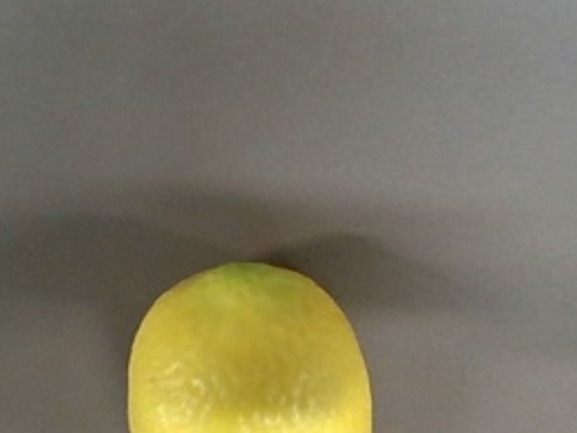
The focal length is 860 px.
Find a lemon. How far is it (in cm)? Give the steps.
Pixel: (248, 383)
Edge pixels: (129, 412), (370, 412)
Apparent size = 370 - 129 = 241 px
Real size ~ 5.8 cm
Depth = focal length * real size / apparent size = 860 * 5.8 / 241 = 20.7 cm
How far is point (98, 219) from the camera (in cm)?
22.9
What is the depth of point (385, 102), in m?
0.210
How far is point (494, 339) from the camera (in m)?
0.233
